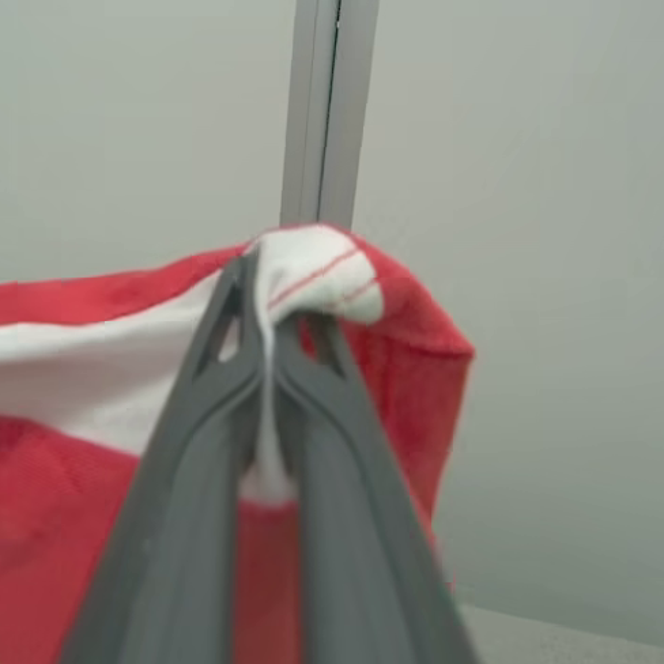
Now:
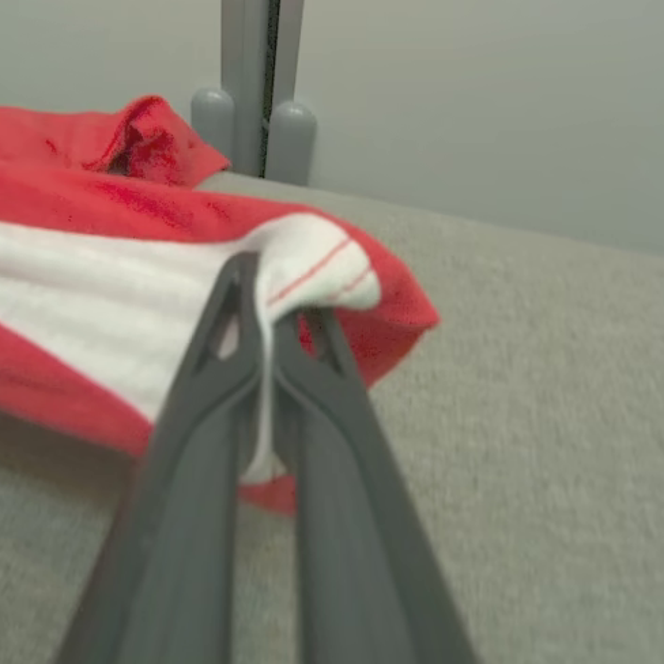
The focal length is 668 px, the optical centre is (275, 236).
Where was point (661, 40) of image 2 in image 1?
[591, 427]
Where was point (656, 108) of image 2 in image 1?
[598, 473]
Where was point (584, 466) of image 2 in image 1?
out of view
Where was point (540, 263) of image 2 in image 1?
[507, 641]
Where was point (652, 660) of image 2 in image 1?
out of view
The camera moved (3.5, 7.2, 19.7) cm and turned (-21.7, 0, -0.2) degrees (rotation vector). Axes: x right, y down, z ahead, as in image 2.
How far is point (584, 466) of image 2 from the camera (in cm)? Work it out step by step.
Same point in image 1: out of view, so can't triangulate
Estimated depth ≈ 18.8 cm
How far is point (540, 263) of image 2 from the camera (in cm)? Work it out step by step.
Same point in image 1: (507, 641)
Lens distortion: too large to triangulate
Estimated depth ≈ 26.5 cm
